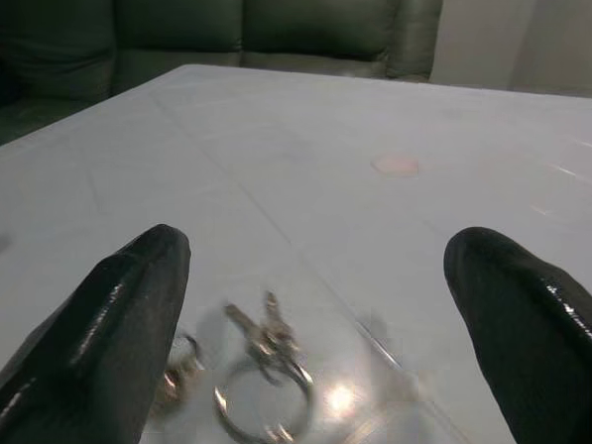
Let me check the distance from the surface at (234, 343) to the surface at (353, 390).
about 59 millimeters
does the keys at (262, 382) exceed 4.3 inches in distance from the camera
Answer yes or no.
yes
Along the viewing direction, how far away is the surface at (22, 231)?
about 263 millimeters
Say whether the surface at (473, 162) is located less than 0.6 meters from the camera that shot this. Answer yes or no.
yes
